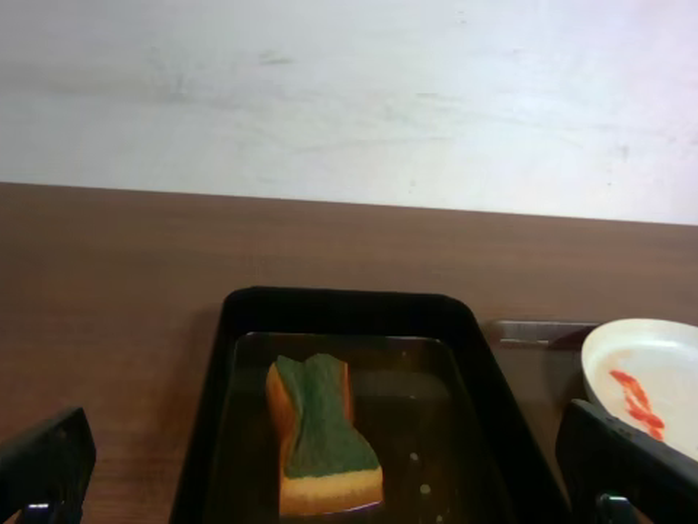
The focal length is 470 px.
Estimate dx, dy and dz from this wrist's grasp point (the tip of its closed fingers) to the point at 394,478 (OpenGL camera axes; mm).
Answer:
(32, -93, -182)

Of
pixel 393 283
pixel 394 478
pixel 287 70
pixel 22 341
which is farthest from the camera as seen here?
pixel 287 70

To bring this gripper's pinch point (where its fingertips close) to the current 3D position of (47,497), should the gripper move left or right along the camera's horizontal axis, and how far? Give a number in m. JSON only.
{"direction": "left", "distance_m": 0.047}

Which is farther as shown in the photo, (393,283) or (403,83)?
(403,83)

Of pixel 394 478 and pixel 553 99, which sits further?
pixel 553 99

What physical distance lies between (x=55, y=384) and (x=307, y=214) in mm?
342

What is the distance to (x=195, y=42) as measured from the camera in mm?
513

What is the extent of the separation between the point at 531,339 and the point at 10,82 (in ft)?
2.03

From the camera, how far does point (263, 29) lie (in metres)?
0.51

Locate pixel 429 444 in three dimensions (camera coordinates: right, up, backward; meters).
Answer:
(0.051, -0.116, -0.301)

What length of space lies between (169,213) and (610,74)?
545mm

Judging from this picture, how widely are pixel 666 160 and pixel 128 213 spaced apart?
68.0 centimetres

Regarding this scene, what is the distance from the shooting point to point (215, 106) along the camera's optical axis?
54.9 cm

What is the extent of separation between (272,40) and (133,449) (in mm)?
434

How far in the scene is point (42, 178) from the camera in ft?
1.90

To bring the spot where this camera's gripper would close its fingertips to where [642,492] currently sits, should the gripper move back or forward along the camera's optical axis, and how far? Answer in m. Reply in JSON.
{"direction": "back", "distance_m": 0.022}

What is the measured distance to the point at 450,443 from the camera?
0.997ft

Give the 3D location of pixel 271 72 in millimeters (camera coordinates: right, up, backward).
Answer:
(-89, 216, -534)

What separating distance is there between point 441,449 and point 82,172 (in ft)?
1.76

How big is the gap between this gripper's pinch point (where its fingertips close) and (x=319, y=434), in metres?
0.18

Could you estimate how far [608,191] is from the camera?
2.115ft

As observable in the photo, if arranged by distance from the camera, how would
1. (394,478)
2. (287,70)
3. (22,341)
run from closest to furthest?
(394,478), (22,341), (287,70)

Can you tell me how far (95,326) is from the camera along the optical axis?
363mm

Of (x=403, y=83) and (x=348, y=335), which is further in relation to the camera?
(x=403, y=83)

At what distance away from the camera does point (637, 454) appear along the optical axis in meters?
0.07

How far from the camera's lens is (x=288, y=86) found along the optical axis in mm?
544

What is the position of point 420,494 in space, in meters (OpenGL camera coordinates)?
(0.041, -0.133, -0.271)
